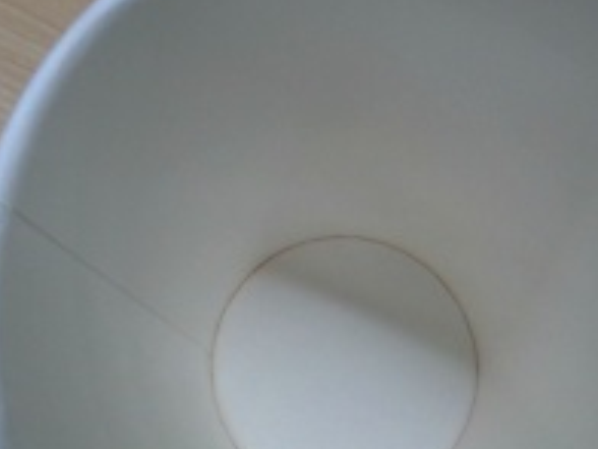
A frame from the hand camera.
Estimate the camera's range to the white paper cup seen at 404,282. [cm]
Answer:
15.1cm
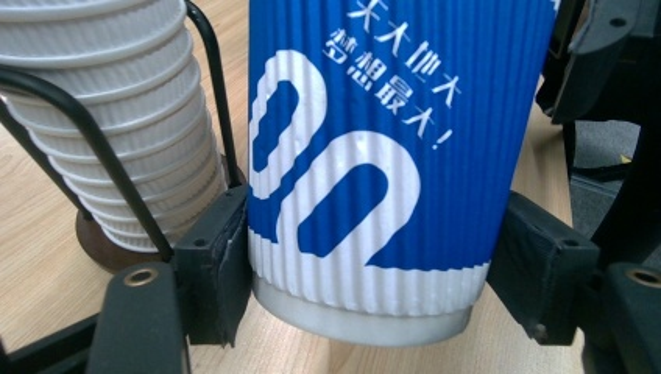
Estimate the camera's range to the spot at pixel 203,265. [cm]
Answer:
6.6cm
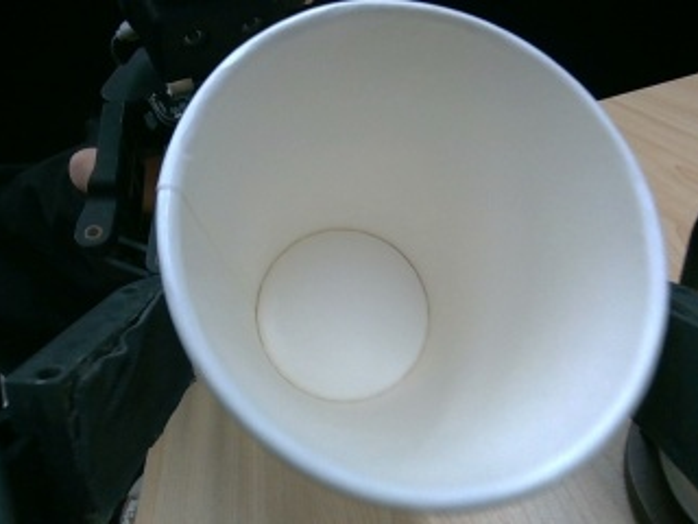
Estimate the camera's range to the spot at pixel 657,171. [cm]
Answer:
37.3cm
